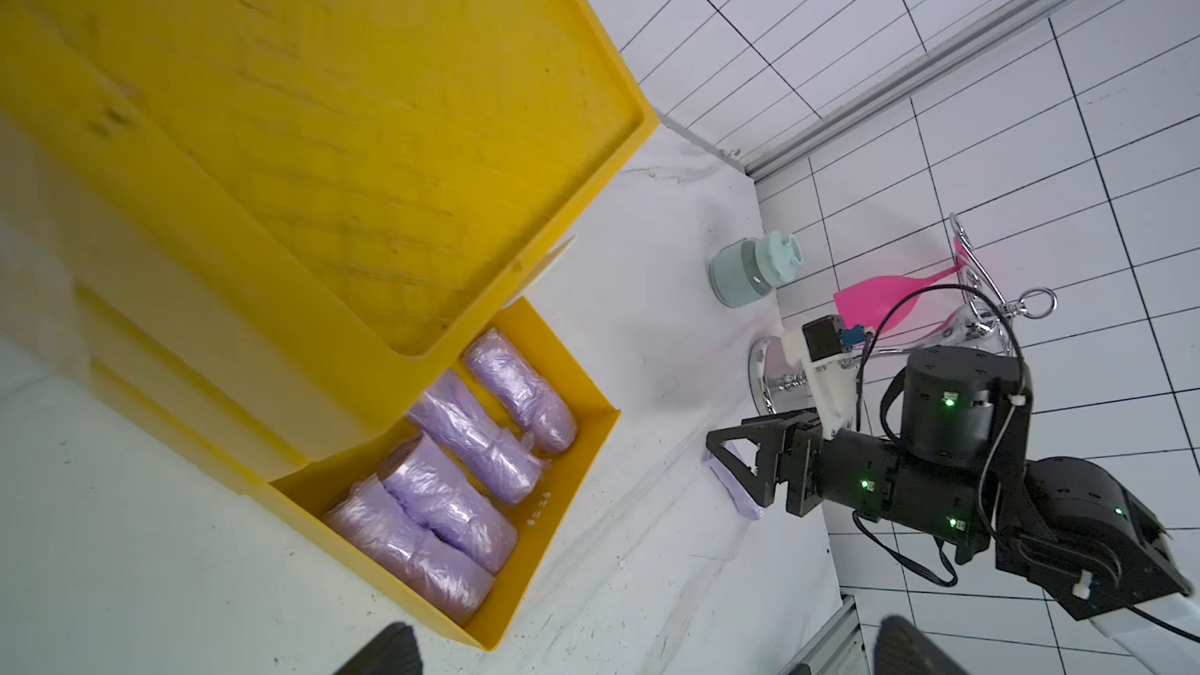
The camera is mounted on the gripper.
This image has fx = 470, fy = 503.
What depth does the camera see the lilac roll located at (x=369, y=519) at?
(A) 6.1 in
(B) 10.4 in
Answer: B
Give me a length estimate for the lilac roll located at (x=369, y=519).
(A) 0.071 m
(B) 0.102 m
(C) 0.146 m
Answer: B
